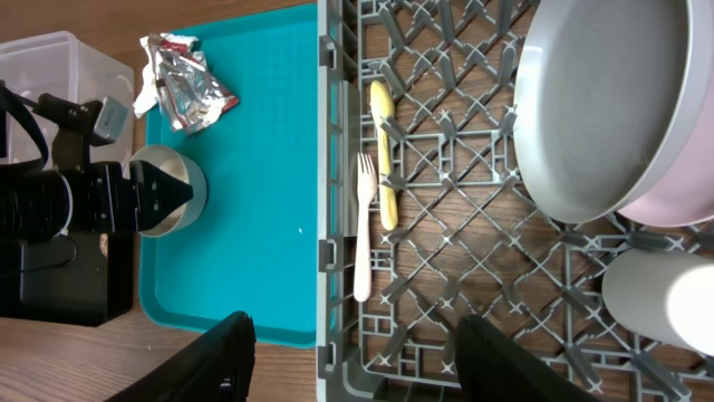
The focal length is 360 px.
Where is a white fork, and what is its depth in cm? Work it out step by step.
Pixel: (368, 173)
Endpoints: (364, 301), (368, 154)
Apparent size = √((368 − 364)² + (301 − 154)²) = 147 px
Physical size ≈ 15.5 cm
Distance = focal length × physical size ÷ apparent size = 360 × 15.5 ÷ 147 = 38.0 cm
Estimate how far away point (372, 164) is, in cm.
39.0
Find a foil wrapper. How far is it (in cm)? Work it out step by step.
Pixel: (196, 98)
Endpoints: (158, 97), (204, 62)
Apparent size = √((204 − 158)² + (97 − 62)²) = 58 px
Physical size ≈ 7.5 cm
Distance = focal length × physical size ÷ apparent size = 360 × 7.5 ÷ 58 = 46.6 cm
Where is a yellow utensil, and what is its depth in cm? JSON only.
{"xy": [380, 96], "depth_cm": 37.8}
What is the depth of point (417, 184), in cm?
38.4
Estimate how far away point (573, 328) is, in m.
0.336
